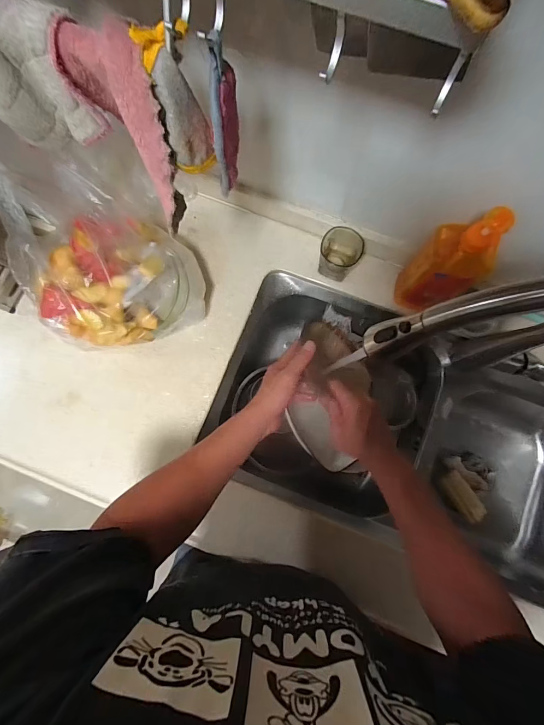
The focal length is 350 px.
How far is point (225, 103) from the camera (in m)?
0.32
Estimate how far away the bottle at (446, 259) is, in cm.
53.1
